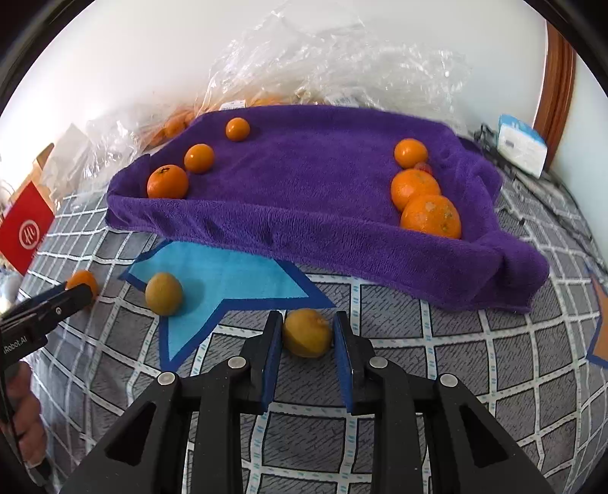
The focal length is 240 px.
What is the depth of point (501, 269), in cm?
10.2
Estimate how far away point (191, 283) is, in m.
0.15
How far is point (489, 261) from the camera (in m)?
0.10
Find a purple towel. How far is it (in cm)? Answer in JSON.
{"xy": [304, 190], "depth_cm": 18.9}
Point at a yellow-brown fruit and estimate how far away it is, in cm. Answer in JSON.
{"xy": [307, 333], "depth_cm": 10.4}
